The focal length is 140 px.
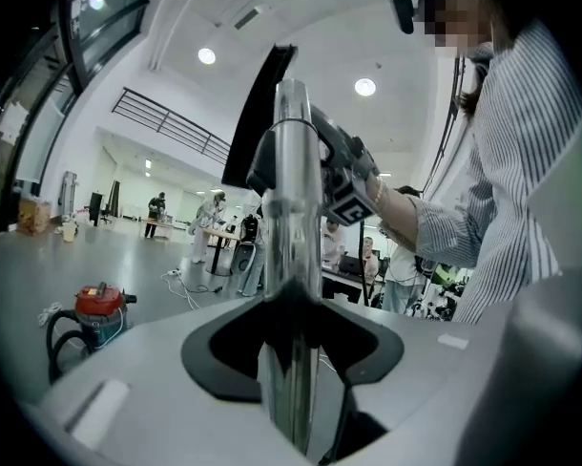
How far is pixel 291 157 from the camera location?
9.3 cm

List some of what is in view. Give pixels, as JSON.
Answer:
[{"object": "nozzle", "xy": [261, 111]}, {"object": "wand", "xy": [292, 264]}]

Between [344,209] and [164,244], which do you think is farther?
[164,244]

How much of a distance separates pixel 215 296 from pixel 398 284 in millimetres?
2019

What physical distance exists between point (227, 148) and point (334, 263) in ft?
17.34

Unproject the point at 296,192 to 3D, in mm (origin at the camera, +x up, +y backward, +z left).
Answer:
(26, -91, -3)

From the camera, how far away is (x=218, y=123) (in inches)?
156.36

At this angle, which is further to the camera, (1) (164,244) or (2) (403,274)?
(1) (164,244)

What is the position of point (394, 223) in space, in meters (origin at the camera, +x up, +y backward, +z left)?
(0.016, -0.231, -0.190)

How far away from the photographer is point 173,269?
1.97 metres

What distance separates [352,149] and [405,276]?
1100 millimetres

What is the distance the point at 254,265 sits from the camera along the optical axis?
201.9 centimetres

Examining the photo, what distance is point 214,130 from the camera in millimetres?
3921

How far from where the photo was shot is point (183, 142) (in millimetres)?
3271

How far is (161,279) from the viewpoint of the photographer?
1538 millimetres

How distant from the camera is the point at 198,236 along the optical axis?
269.5 centimetres

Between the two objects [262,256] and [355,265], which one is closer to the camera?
[355,265]
